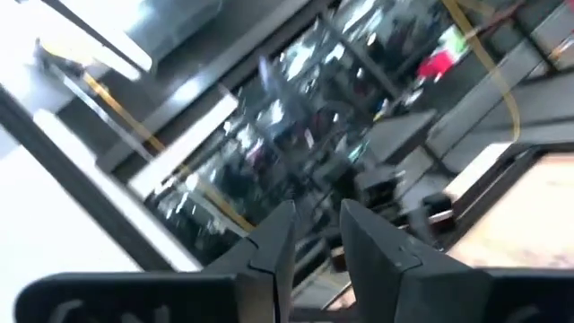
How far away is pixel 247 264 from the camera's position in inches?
2.37

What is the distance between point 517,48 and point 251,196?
3.787m

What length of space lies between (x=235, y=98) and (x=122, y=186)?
5.567ft

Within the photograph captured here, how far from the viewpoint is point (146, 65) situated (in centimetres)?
211.6

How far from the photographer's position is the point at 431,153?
266.3 cm

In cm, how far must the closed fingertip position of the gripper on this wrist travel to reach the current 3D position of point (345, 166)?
37.3

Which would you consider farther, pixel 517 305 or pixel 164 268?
pixel 164 268

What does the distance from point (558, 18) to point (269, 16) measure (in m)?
3.423

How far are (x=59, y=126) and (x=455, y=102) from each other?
186.88 inches

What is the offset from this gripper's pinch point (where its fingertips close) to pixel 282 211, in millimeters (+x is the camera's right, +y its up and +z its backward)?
(-14, 3, 18)

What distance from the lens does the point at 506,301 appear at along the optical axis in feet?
0.116

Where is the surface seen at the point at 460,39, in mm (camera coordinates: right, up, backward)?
(1332, 965, -2282)

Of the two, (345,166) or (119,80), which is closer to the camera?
(345,166)

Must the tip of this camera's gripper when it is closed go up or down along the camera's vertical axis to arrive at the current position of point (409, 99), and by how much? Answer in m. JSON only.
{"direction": "up", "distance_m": 0.524}

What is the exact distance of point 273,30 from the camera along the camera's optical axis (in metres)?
3.499

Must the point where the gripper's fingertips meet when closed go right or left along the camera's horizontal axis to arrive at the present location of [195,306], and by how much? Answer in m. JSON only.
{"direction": "left", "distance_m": 0.022}

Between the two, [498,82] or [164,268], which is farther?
[498,82]

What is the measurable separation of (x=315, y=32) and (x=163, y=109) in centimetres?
205.0

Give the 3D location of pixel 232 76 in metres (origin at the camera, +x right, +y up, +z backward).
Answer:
(-0.721, 1.027, -3.506)

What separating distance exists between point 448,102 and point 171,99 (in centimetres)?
340.3

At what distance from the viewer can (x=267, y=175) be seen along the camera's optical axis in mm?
3590

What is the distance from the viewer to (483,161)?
2.443 ft

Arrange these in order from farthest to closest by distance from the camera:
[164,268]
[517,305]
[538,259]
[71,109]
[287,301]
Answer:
[71,109]
[164,268]
[538,259]
[287,301]
[517,305]

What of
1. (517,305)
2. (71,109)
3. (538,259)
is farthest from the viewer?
(71,109)

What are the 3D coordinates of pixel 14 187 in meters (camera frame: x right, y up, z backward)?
(-2.107, -0.192, -2.181)

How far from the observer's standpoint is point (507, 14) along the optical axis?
7.421 feet

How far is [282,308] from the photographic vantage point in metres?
0.069
